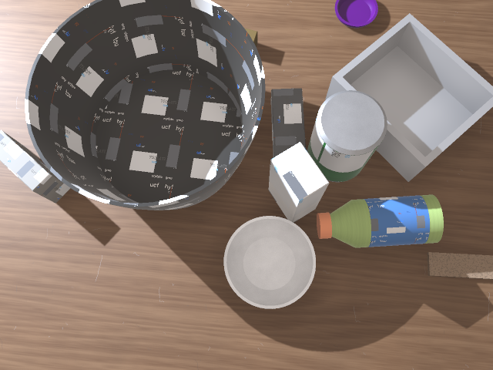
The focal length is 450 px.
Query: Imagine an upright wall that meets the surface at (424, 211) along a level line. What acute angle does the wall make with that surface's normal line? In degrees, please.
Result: 8
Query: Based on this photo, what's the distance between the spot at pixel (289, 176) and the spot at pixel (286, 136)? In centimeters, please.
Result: 11.5
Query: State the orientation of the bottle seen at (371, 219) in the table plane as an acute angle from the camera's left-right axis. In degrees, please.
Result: 3
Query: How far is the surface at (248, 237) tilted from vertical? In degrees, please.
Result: 43
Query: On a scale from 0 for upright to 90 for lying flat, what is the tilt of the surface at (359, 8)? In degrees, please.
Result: 90
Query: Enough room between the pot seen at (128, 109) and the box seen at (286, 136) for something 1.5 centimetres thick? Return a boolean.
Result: true
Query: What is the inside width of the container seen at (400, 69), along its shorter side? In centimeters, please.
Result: 11.5
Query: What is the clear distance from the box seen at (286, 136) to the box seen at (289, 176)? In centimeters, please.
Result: 0.8
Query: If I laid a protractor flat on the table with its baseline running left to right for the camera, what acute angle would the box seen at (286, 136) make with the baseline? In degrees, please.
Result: 89
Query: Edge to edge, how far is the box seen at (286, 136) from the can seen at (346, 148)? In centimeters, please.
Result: 0.5
